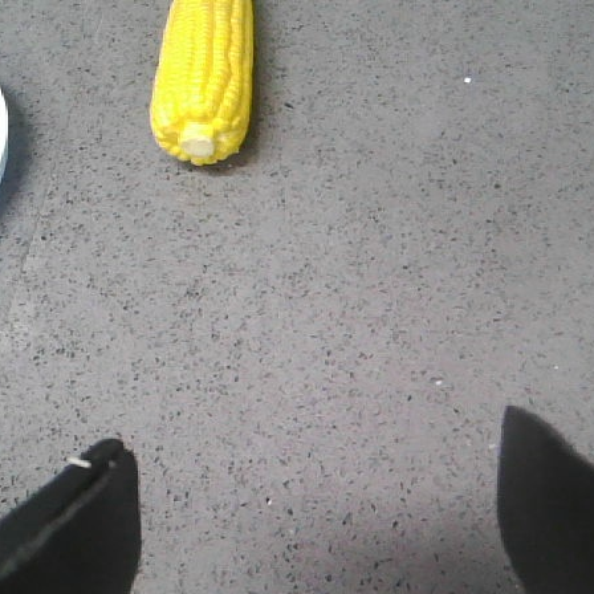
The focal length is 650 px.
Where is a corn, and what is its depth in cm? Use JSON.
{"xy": [200, 106], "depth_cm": 31.7}
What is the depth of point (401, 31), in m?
0.409
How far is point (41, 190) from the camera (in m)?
0.344
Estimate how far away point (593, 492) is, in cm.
8.8
